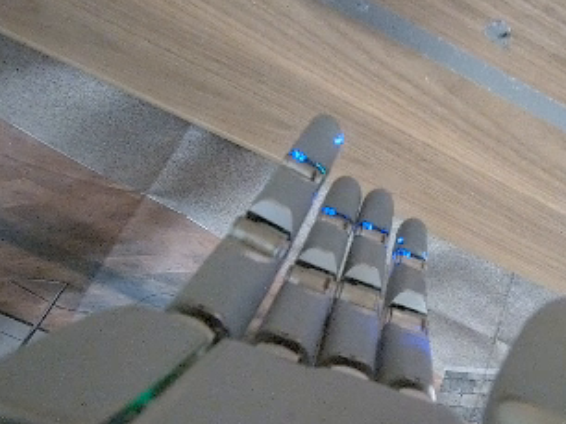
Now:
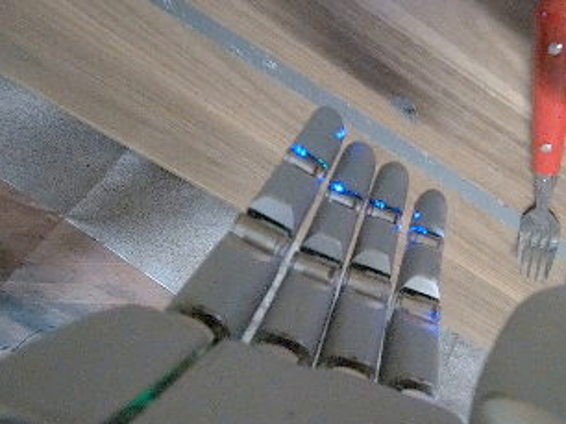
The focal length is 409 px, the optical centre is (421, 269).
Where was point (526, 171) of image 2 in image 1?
out of view
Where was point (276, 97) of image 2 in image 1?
[362, 42]
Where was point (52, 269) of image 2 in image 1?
[145, 243]
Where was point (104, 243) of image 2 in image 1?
[186, 215]
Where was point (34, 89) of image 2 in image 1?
[101, 74]
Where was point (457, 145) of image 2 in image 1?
[549, 64]
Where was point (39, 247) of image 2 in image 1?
[130, 224]
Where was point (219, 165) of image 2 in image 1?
[286, 127]
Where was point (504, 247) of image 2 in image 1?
out of view
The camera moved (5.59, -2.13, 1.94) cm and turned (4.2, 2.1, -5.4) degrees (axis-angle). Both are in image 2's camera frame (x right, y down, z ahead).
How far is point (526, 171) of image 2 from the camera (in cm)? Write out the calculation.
In image 1: out of view, so can't triangulate
Depth by eye ≈ 23.1 cm
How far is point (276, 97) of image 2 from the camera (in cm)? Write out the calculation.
In image 1: (362, 42)
Lens distortion: small, but non-square pixels can throw off triangulation
Depth by eye ≈ 26.3 cm
